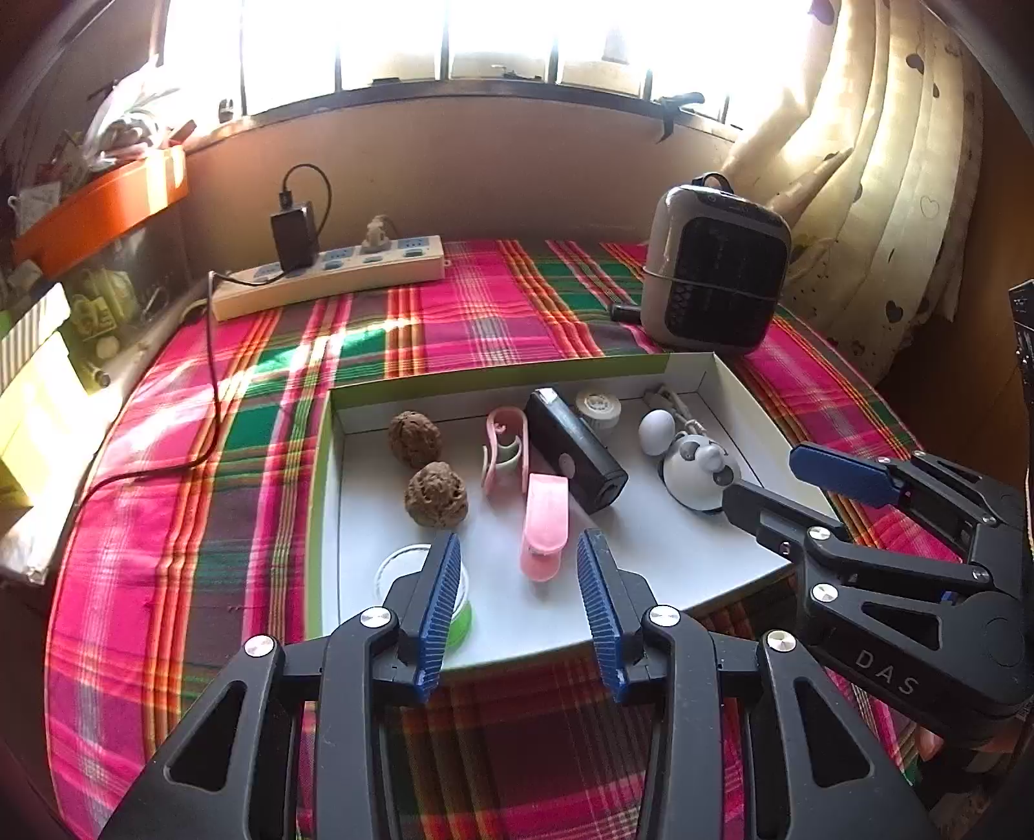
<question>Work out the camera-relative left/right, up/down and forward/back move that takes the pink clip at (x=543, y=541) to the spot where the cream power strip at (x=414, y=258) is. Measure in inches.</question>
<answer>Left: 4.3 inches, then up: 8.5 inches, then forward: 7.7 inches</answer>
<question>From this view, does the pink clip appear wider than 2 inches?</question>
<answer>No</answer>
